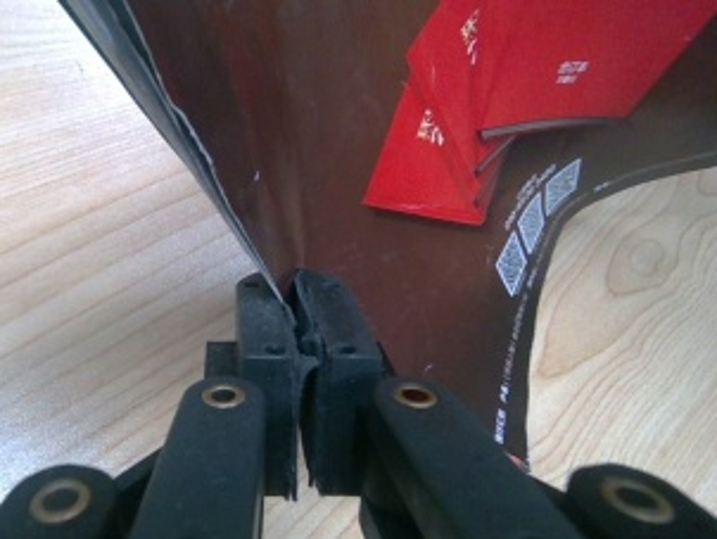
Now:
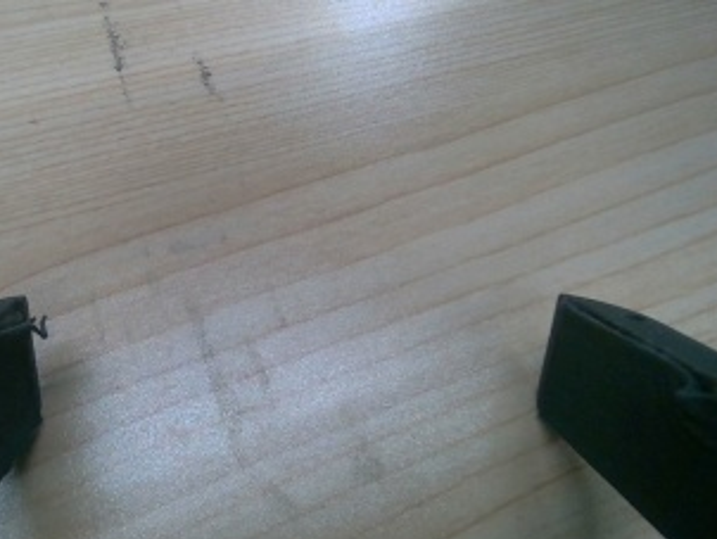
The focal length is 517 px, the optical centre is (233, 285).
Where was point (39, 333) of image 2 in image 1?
out of view
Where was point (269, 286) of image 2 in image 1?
out of view
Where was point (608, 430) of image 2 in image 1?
on the gripper
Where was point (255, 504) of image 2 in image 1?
out of view
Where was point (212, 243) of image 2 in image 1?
out of view
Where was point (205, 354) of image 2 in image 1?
out of view
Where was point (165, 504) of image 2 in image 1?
out of view
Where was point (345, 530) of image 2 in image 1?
out of view
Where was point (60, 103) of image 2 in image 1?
out of view
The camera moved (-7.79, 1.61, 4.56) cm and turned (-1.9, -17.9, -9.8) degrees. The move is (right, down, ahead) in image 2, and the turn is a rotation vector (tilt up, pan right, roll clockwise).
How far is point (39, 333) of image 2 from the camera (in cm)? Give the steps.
In image 1: out of view, so can't triangulate
Depth ≈ 10.1 cm
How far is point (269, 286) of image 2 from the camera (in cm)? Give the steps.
In image 1: out of view, so can't triangulate
Depth ≈ 10.8 cm
